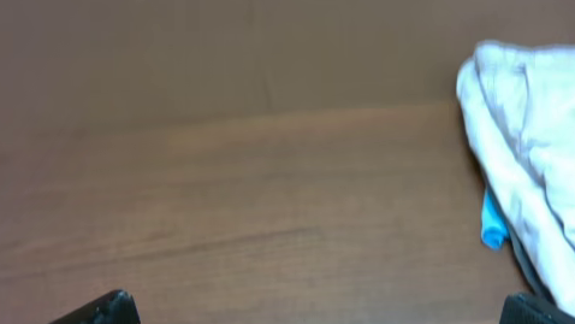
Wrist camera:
1. The point at (x=440, y=319) vs the point at (x=258, y=239): is the first one farther from the camera?
1: No
2: Yes
1: No
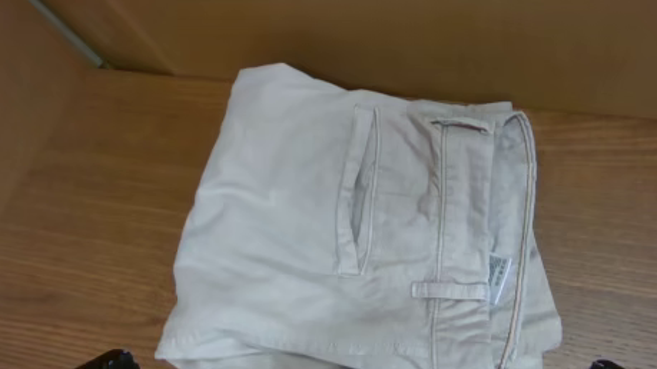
2. The point at (x=633, y=361) vs the point at (x=50, y=35): is the first one farther from the camera?
1: Yes
2: No
2: No
